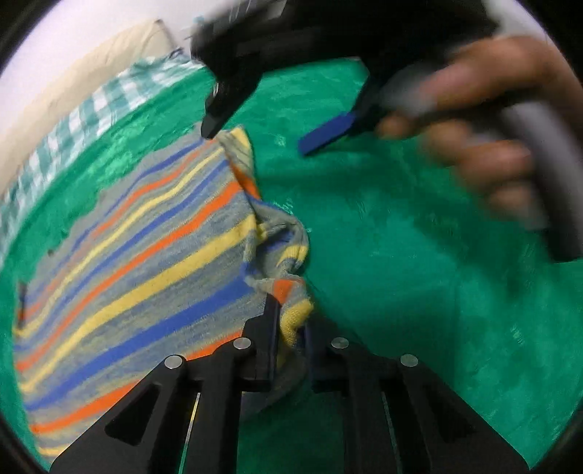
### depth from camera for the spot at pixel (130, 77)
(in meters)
0.752

